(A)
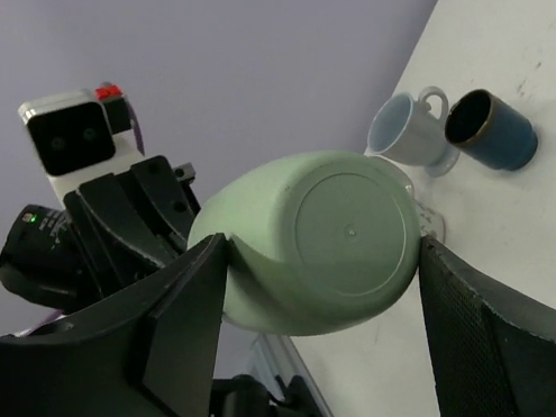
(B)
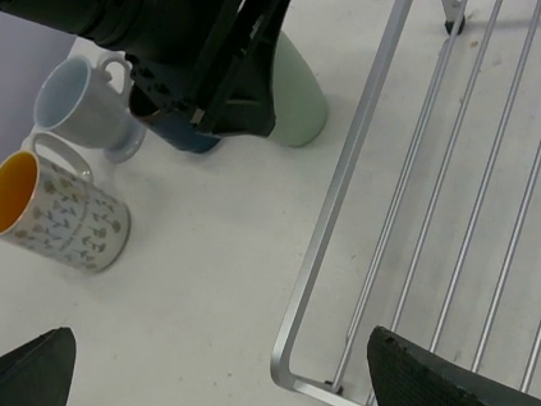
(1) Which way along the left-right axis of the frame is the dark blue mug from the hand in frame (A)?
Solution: right
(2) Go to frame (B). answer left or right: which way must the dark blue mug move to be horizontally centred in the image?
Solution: right
